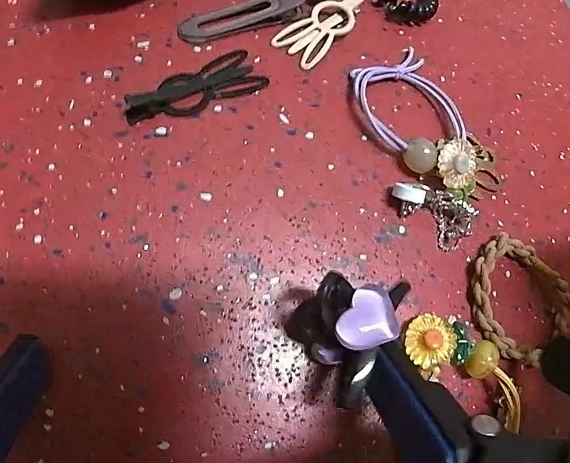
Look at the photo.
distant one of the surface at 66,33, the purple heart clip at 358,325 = The surface at 66,33
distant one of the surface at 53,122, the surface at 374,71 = The surface at 374,71
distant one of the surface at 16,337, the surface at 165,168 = The surface at 165,168
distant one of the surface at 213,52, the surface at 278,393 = The surface at 213,52
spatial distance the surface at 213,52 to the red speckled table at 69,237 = 9 centimeters
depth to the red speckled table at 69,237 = 12 centimeters
